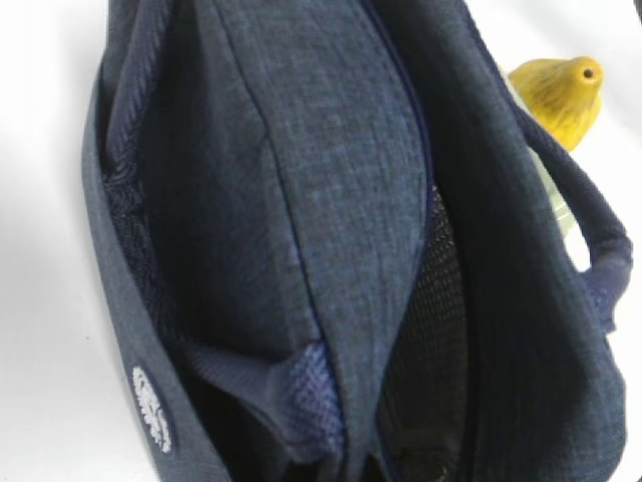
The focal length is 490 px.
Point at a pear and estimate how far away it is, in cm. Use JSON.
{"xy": [561, 90], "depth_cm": 31.1}
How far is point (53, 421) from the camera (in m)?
0.276
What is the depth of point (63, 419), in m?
0.278
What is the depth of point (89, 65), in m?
0.331
